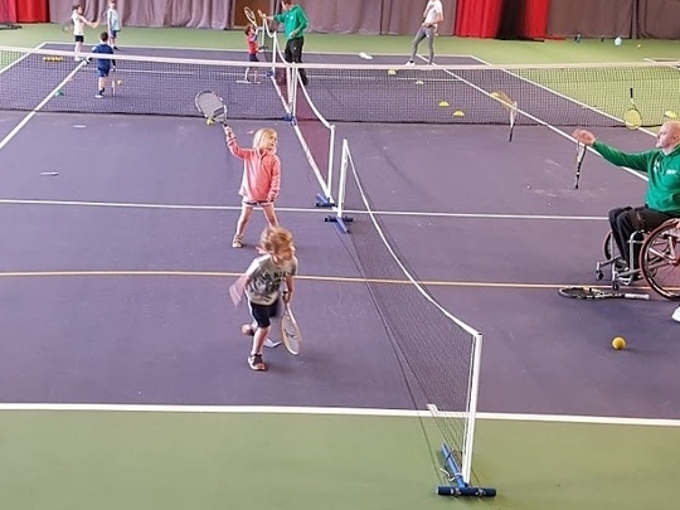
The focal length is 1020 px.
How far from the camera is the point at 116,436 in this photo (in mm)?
5946

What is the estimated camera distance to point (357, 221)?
36.0 ft

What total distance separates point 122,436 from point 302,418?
1.12m

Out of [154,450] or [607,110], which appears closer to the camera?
[154,450]

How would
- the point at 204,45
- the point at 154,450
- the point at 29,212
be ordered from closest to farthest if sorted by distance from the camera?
the point at 154,450 → the point at 29,212 → the point at 204,45

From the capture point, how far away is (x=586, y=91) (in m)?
21.2

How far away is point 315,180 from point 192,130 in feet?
11.2

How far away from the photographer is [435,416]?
6.52 m

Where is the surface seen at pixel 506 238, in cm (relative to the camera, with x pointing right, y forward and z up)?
(170, 1066, 17)

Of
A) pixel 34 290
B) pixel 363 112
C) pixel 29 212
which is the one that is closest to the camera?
pixel 34 290

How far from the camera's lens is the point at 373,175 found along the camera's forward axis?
13.1 metres

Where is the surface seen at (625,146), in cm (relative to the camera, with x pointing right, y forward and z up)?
(426, 1570, 163)

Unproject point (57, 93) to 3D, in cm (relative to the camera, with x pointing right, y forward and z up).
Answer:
(-503, 1774, 287)

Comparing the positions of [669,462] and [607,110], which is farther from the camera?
[607,110]

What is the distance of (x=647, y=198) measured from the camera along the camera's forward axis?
9099mm

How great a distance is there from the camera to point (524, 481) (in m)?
5.81

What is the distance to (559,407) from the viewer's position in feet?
22.4

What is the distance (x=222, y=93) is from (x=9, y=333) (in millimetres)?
12238

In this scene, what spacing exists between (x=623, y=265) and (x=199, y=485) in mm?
5075

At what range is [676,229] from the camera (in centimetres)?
881

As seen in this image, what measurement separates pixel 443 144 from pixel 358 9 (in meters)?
16.9

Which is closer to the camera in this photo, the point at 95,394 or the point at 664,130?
the point at 95,394

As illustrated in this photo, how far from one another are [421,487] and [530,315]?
3.15 meters
